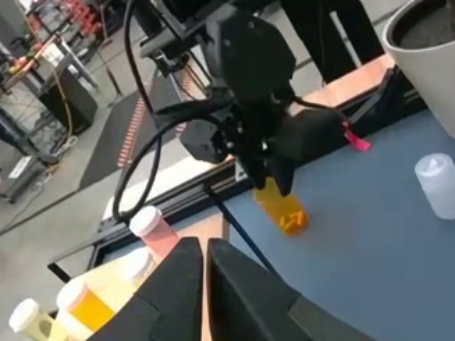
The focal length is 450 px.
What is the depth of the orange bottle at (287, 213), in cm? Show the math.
True size ≈ 7.2 cm
Edge pixels: (265, 186), (302, 231)
Apparent size = √((302 − 265)² + (231 − 186)²) = 58 px
Distance from the camera = focal length × true size / apparent size = 450 × 7.2 / 58 = 55.9 cm
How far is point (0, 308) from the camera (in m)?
2.877
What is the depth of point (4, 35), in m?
4.947
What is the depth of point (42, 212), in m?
3.633
